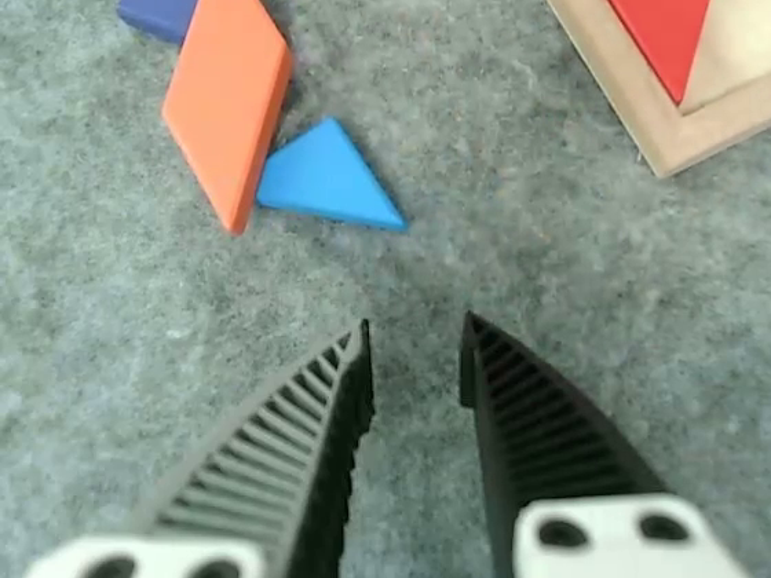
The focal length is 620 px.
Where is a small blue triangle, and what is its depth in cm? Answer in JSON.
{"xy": [324, 180], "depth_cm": 14.9}
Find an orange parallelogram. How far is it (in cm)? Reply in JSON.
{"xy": [225, 79], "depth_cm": 14.7}
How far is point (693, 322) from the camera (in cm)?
14.8
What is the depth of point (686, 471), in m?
0.14
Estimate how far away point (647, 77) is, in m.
0.15
